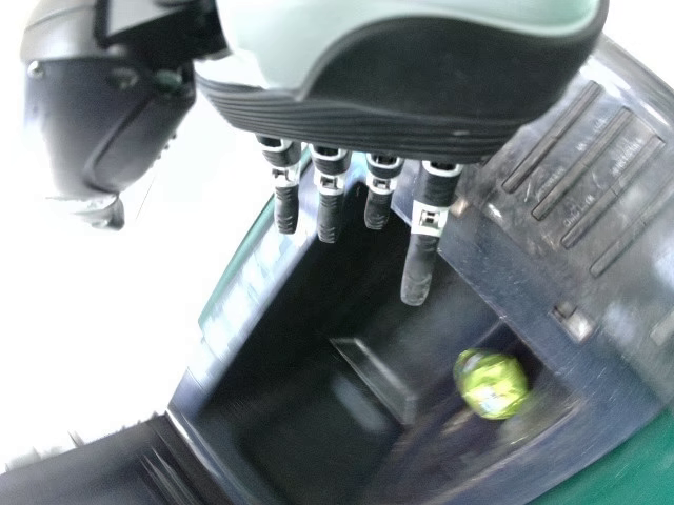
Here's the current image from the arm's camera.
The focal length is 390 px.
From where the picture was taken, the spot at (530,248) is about 16.0 cm away.
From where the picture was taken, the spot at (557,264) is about 15.5 cm away.
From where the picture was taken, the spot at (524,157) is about 15.8 cm away.
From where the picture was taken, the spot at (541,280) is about 15.9 cm away.
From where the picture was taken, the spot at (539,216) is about 15.7 cm away.
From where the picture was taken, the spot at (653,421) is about 14.1 cm away.
